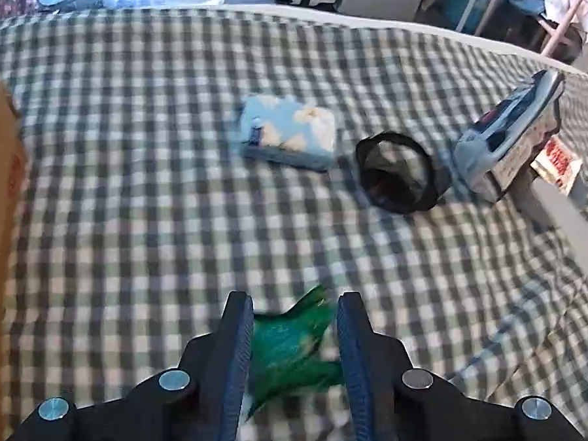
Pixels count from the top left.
Prompt: I'm about to grab the light blue tissue pack. How wide is it, in millimeters? A rough figure will do. Digits only.
Response: 73

Prompt: Which is the closer of the two, the light blue tissue pack or the green snack bag at (x=283, y=364)?
Response: green snack bag

